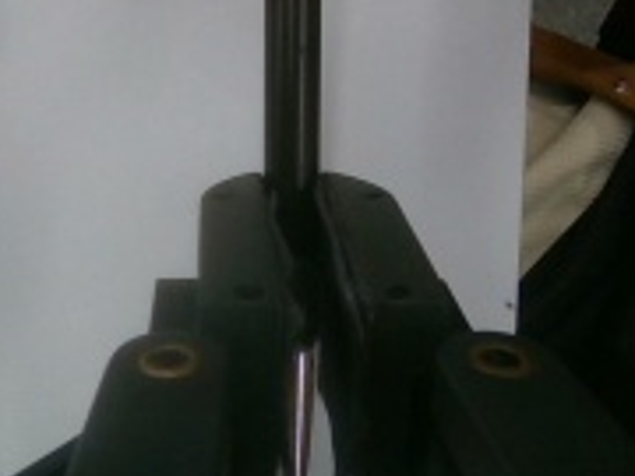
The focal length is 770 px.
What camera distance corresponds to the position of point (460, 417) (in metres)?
0.068

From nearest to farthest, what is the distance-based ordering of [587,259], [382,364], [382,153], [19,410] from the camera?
[382,364] < [19,410] < [382,153] < [587,259]

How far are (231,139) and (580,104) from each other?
0.611 feet

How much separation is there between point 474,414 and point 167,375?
26mm

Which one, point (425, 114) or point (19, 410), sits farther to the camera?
point (425, 114)

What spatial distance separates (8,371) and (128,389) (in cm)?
12.6

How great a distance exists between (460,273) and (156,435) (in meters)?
0.169

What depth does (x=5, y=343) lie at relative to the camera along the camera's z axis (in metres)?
0.178

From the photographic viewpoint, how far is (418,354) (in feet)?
0.256

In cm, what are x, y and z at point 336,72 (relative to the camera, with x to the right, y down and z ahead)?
(0.5, -5.1, 23.7)

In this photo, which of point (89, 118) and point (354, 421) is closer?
point (354, 421)

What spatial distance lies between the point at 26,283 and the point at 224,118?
7.3 centimetres

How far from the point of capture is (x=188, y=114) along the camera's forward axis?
21.6 cm

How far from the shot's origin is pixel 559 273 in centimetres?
30.8

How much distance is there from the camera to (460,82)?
0.248 m

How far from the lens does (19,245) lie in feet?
0.617

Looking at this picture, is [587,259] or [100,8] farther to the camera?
[587,259]

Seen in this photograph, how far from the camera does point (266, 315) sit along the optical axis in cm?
7.5

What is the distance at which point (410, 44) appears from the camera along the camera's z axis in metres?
0.249

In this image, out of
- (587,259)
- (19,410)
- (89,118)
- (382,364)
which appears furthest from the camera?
(587,259)

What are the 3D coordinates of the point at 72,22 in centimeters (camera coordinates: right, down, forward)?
(-7.3, -6.4, 21.7)

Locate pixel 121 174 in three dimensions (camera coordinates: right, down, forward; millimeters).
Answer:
(-54, -17, 204)

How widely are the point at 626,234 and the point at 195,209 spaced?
7.08 inches
